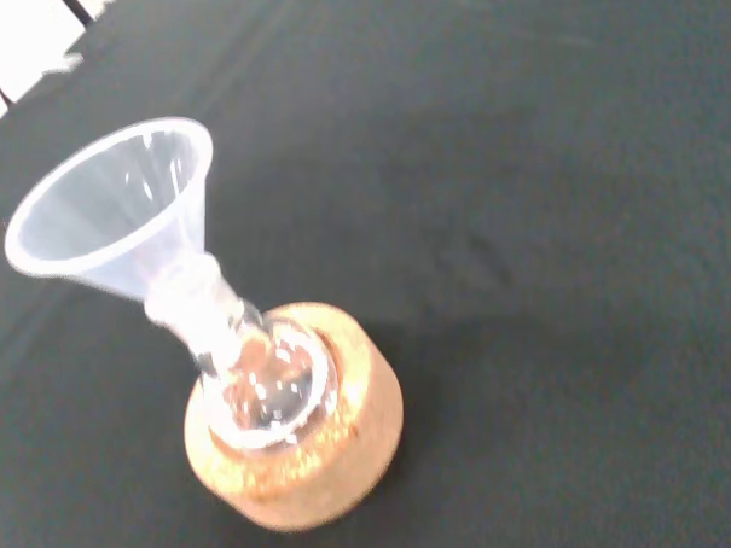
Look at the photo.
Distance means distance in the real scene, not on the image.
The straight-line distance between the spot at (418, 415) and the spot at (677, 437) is 9.0 centimetres.
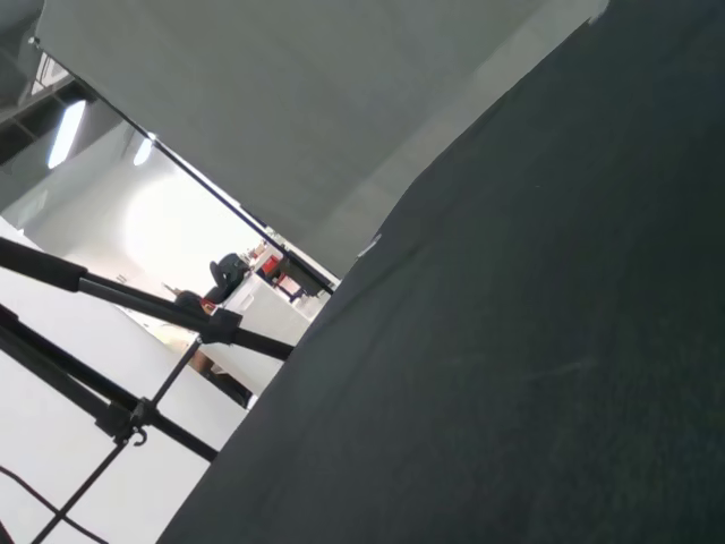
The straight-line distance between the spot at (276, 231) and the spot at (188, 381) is 79.2 centimetres.
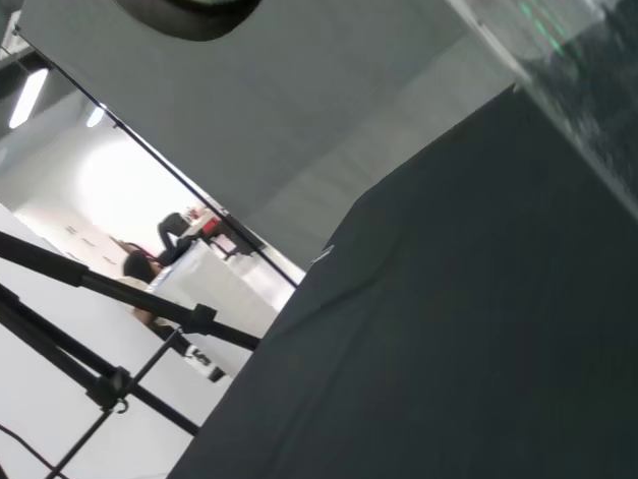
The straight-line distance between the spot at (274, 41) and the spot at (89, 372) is 125.5 centimetres.
